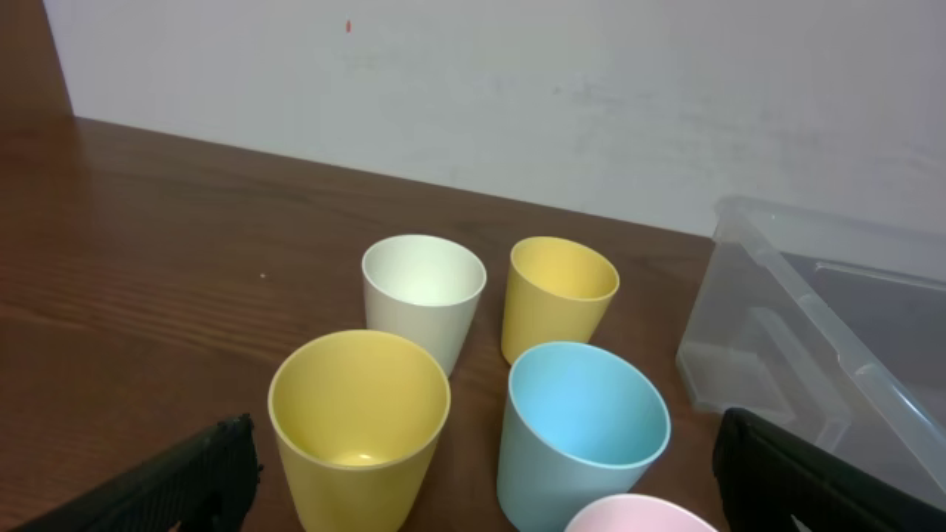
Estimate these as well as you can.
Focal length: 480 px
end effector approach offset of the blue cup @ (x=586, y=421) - 13.5 cm
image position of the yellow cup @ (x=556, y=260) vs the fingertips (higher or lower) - higher
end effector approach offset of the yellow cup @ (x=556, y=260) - 25.2 cm
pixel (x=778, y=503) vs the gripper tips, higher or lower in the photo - lower
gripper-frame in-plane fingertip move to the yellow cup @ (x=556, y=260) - right by 6.0 cm, down by 8.1 cm
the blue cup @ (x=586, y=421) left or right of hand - right
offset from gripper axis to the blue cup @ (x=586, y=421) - right by 6.3 cm, down by 12.6 cm
